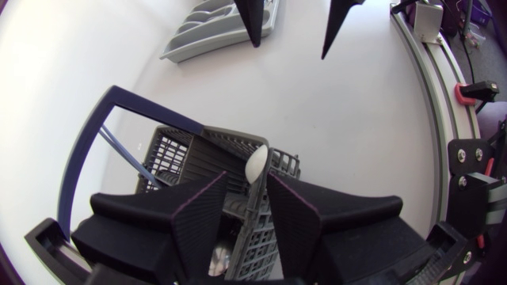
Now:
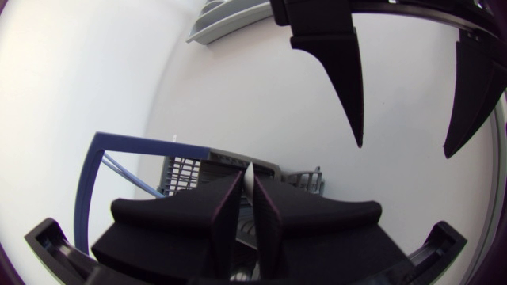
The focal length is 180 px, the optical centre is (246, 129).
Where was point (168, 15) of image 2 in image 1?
[148, 27]
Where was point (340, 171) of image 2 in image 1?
hidden
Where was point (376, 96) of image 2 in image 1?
[311, 120]
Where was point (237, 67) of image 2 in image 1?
[200, 88]
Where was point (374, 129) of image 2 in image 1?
[305, 147]
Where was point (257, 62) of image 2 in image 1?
[217, 85]
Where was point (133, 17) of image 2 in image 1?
[117, 25]
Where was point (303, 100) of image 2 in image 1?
[248, 121]
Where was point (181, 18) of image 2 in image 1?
[160, 32]
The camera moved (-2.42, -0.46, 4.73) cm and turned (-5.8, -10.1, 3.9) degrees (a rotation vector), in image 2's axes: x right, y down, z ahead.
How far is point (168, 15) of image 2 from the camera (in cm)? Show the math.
Same point in image 1: (148, 27)
Lens distortion: too large to triangulate
Depth ≈ 65.8 cm
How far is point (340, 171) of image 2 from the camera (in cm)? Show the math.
Same point in image 1: hidden, so can't triangulate
Depth ≈ 17.8 cm
